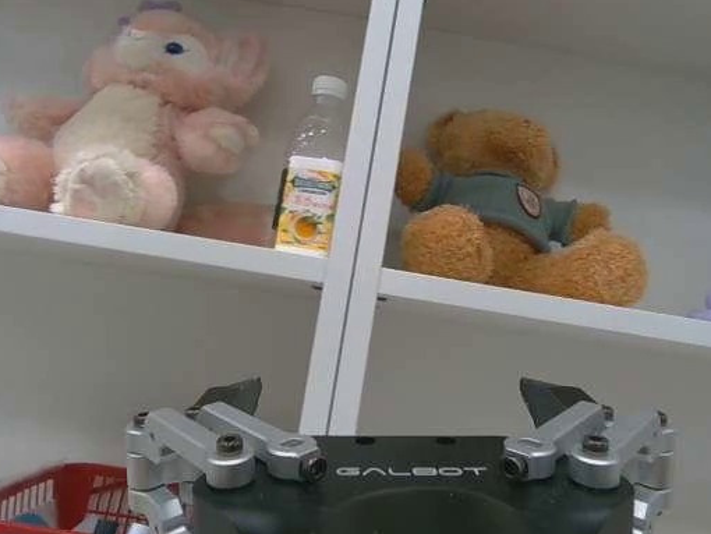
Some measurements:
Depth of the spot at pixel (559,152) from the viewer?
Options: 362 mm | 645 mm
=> 645 mm
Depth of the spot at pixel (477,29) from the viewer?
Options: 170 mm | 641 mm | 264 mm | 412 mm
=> 641 mm
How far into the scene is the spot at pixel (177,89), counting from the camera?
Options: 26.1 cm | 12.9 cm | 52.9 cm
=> 52.9 cm
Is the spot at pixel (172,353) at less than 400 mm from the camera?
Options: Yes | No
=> No
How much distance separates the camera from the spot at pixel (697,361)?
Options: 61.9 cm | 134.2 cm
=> 61.9 cm
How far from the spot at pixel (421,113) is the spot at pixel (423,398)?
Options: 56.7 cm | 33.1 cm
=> 33.1 cm
